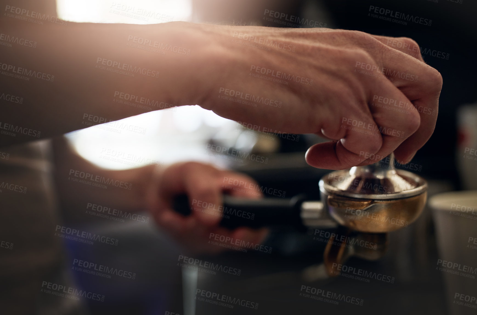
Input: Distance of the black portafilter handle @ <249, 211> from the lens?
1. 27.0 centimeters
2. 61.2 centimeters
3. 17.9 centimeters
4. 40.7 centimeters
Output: 1.
